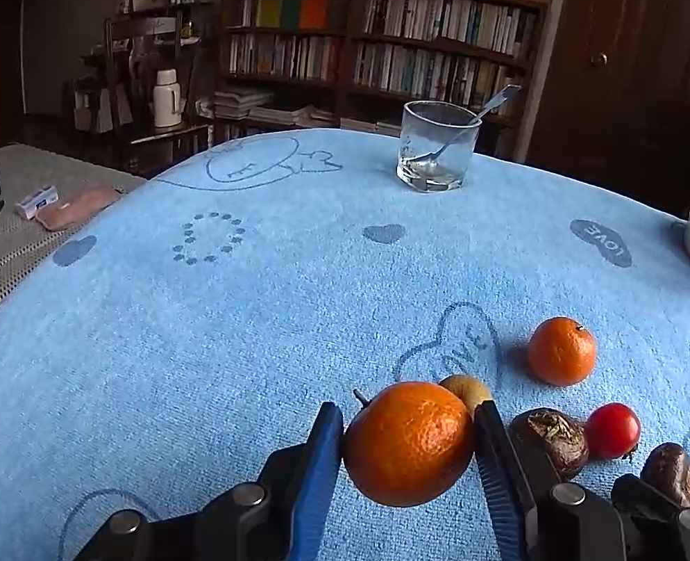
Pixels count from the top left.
I'd like the distance from the camera to pixel [305, 430]. (in cm) Number only.
18.5

How far does the large orange seen at [408, 442] lie from the point of view of this shot, in cm? Number only.
10.2

What's the depth of the blue tabletop seen at [203, 331] in this frame, in cm? Number only.
22.5

Let me know the depth of pixel [467, 452]. (in cm) Number only.
10.6

Is pixel [288, 23] at less than 230cm from the camera? (yes/no)
yes

